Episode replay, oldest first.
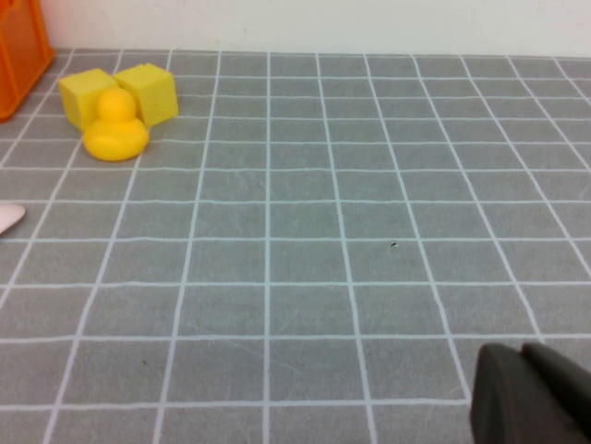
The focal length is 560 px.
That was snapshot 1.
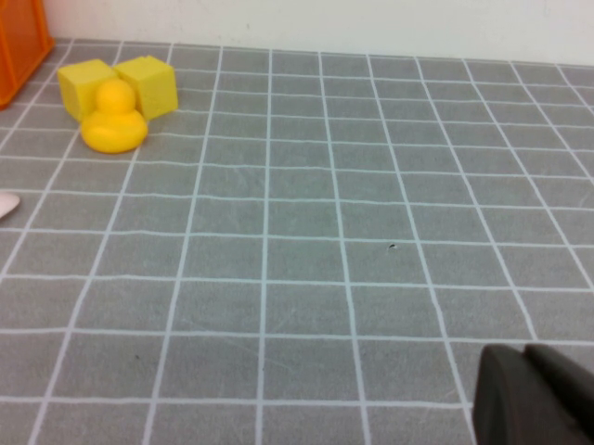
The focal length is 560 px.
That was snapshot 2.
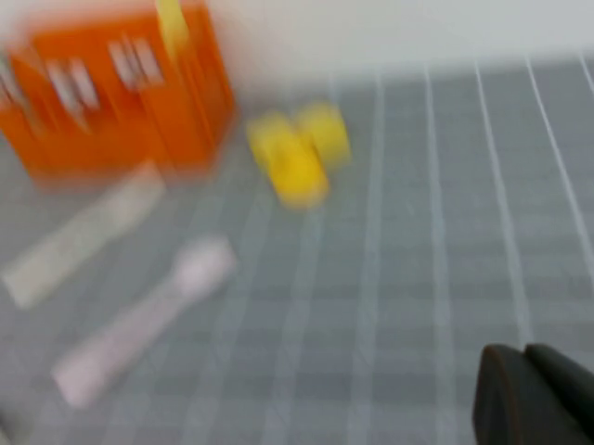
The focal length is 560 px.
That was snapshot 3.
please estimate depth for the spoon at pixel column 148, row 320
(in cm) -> Approx. 41.1cm
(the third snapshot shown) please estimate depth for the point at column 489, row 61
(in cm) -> Approx. 58.4cm
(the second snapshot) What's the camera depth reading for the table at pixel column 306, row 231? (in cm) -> Approx. 36.7cm
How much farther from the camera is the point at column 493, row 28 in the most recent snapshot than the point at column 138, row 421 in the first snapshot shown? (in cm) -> 29.7cm
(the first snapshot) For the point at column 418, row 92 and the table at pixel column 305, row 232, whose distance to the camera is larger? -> The point at column 418, row 92
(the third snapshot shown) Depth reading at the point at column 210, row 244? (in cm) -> Approx. 45.9cm
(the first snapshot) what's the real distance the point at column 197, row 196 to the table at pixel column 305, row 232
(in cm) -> Approx. 8.2cm
